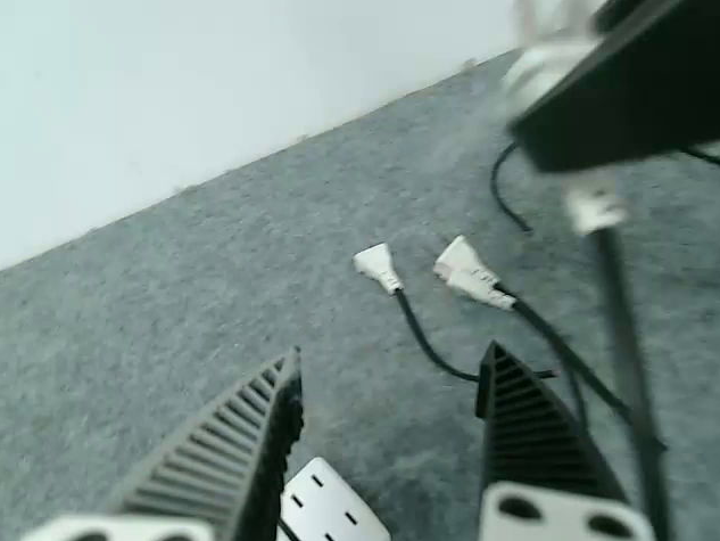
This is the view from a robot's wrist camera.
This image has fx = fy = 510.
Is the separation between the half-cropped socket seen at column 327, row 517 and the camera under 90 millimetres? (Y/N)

N

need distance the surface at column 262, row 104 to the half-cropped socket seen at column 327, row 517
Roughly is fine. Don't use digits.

three hundred thirty-three millimetres

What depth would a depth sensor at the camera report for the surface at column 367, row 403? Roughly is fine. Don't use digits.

two hundred seventy-six millimetres

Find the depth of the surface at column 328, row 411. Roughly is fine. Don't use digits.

two hundred seventy-six millimetres

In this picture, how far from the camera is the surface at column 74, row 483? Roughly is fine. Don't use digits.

two hundred sixty-eight millimetres

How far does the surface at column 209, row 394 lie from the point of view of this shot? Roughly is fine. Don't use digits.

two hundred ninety-four millimetres

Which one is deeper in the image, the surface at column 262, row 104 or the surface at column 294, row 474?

the surface at column 262, row 104

